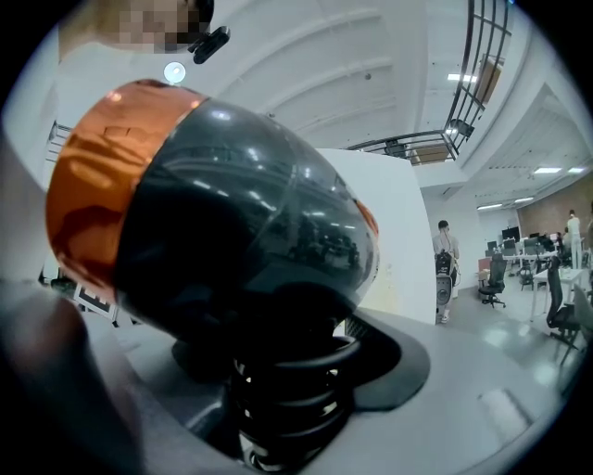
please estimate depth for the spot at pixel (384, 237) around 1.006m
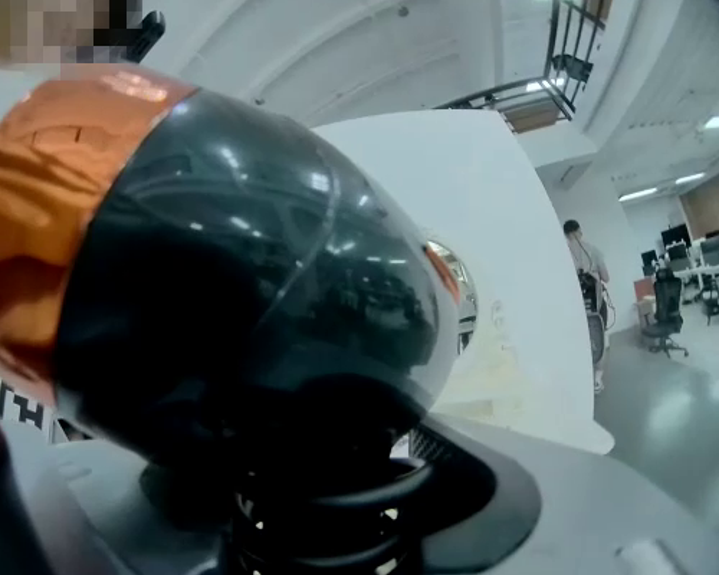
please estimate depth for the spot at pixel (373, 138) around 1.108m
